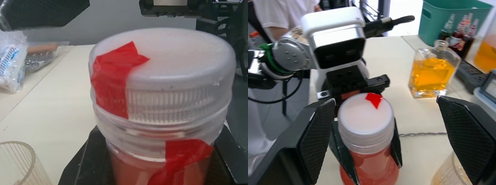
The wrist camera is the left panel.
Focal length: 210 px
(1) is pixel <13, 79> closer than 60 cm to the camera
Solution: yep
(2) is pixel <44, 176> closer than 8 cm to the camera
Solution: nope
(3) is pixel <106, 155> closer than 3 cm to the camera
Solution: nope
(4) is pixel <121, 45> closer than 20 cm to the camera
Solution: yep
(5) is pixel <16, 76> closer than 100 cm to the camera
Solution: yep
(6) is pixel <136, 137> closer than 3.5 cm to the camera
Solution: nope
